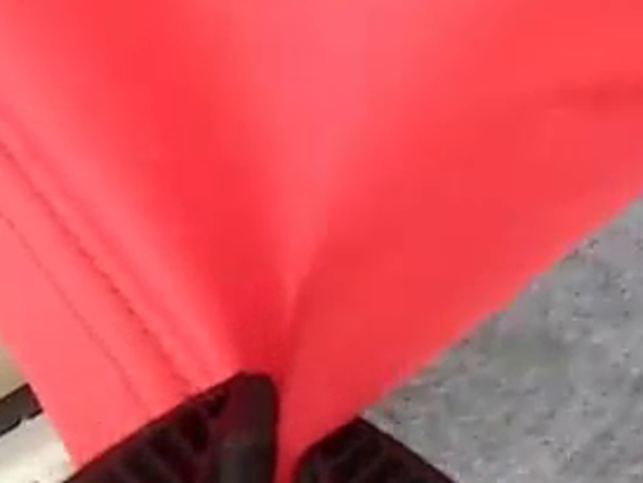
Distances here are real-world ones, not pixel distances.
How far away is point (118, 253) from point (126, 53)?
0.033m

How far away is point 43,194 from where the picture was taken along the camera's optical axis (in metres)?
0.173

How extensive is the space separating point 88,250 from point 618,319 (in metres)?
0.099

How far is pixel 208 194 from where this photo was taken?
16.9 cm

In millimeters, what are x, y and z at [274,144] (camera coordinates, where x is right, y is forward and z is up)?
(-7, 166, 15)

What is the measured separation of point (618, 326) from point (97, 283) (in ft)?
0.319

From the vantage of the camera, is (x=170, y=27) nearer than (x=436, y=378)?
Yes

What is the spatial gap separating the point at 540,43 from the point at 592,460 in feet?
0.343

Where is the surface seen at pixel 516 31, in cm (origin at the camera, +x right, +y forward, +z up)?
(2.8, 15.3, 3.0)

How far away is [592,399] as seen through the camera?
21.2cm

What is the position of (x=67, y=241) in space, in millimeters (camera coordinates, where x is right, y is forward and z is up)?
(-42, 177, 0)

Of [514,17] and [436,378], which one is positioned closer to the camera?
[514,17]

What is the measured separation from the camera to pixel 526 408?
215 millimetres

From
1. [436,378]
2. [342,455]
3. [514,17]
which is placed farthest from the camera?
[436,378]

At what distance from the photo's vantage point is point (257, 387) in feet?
0.436

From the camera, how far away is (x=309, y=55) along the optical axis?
16.0 cm

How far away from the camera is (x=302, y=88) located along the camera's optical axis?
162 mm

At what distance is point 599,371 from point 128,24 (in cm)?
11.2

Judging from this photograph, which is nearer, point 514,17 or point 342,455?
point 342,455

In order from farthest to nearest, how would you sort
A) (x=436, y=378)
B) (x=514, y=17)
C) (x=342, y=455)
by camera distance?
1. (x=436, y=378)
2. (x=514, y=17)
3. (x=342, y=455)

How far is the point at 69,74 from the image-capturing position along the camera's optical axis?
0.163 m

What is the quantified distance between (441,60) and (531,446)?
99 millimetres

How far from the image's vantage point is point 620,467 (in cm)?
22.2
